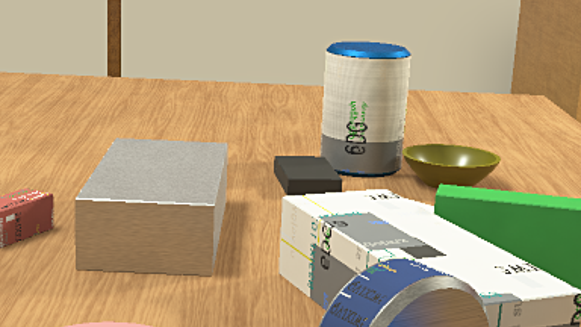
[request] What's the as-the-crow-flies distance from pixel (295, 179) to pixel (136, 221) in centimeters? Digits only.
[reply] 22.6
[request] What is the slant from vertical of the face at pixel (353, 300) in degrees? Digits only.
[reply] 48
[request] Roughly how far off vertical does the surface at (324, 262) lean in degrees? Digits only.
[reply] 0
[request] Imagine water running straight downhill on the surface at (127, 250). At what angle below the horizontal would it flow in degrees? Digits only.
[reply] 90
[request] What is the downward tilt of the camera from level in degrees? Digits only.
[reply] 14
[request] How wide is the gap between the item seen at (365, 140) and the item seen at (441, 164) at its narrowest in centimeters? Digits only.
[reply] 0.6
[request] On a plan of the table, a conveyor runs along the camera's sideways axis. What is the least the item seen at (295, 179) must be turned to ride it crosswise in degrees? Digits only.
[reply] 10
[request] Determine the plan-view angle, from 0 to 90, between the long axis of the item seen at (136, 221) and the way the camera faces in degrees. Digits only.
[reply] 1
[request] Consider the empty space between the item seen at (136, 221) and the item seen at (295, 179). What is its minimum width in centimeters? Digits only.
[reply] 5.4
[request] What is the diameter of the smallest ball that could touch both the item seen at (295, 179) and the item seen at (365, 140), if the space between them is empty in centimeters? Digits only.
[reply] 0.5
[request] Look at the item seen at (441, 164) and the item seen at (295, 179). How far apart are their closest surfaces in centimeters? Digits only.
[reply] 6.3
